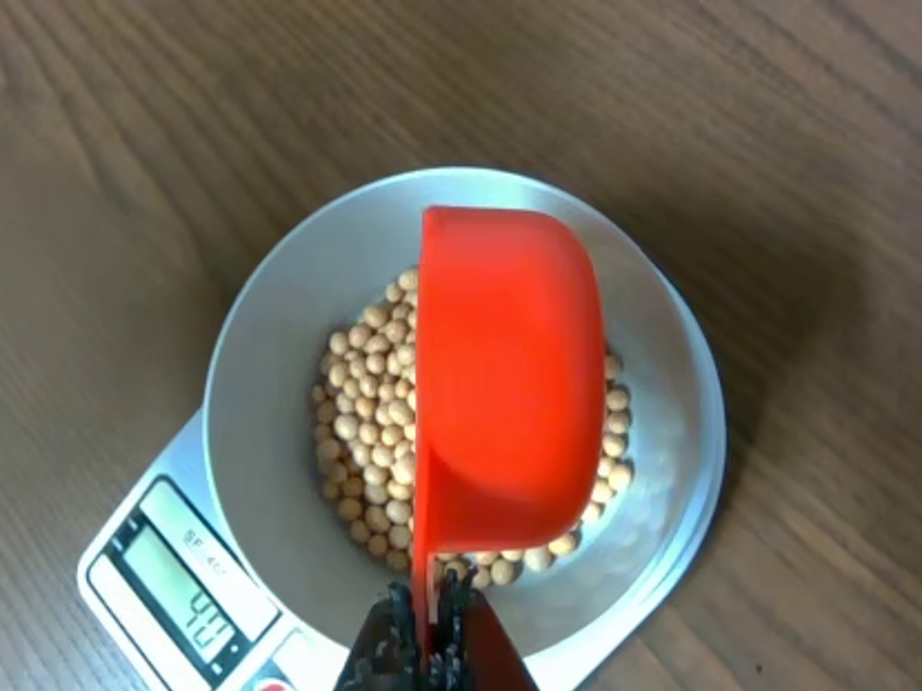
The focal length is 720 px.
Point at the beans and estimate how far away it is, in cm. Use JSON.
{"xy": [374, 476], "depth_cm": 20.7}
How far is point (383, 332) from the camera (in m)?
0.21
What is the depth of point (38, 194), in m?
0.32
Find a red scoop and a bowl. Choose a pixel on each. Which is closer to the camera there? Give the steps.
Red scoop: pixel (509, 378), depth ≈ 9.2 cm
Bowl: pixel (263, 367), depth ≈ 19.8 cm
Comparison: 9.2 < 19.8
Closer: red scoop
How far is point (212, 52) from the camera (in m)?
0.30
